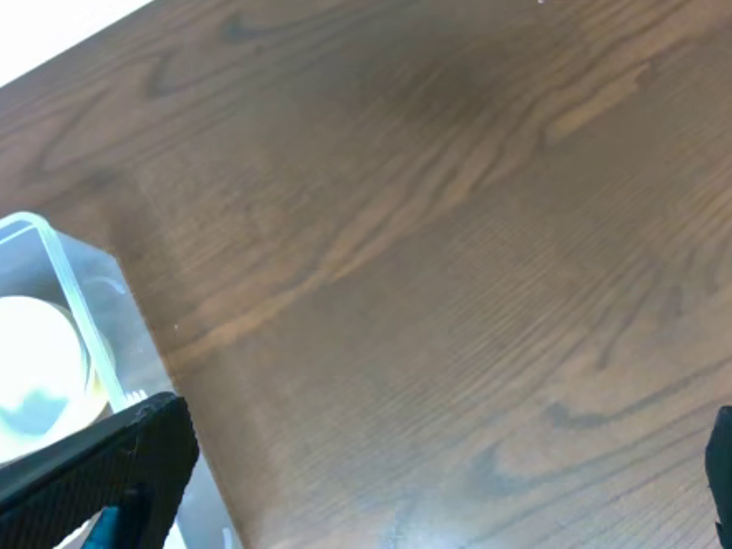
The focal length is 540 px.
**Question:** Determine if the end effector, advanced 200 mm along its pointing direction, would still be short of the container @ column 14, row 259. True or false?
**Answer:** true

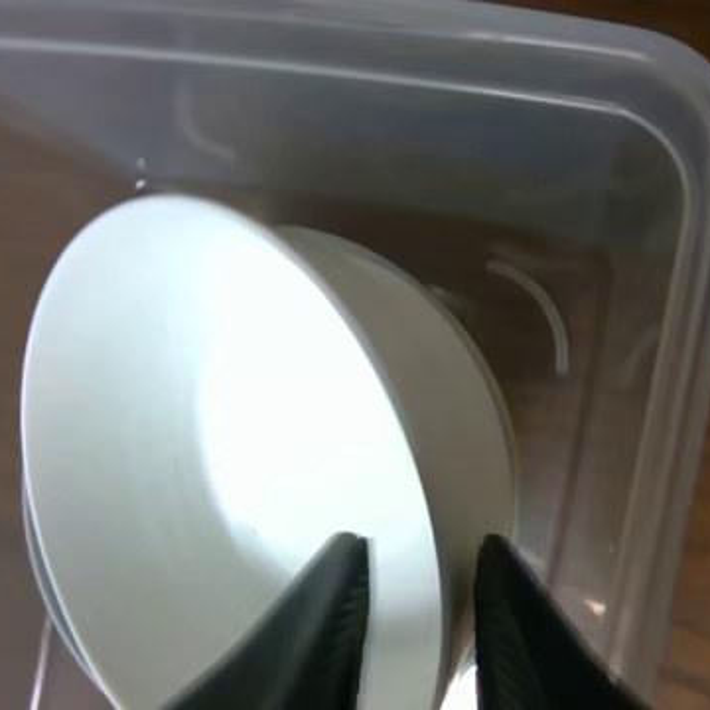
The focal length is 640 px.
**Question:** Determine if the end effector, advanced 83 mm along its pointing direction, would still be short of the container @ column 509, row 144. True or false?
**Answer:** true

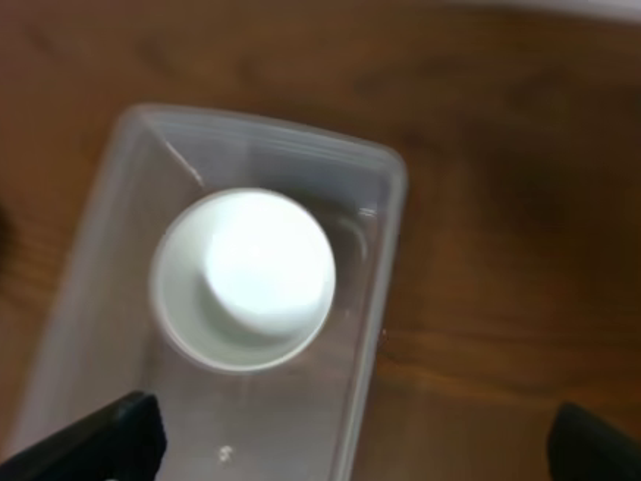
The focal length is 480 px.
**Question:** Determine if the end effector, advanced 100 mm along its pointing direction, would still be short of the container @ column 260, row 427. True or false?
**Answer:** true

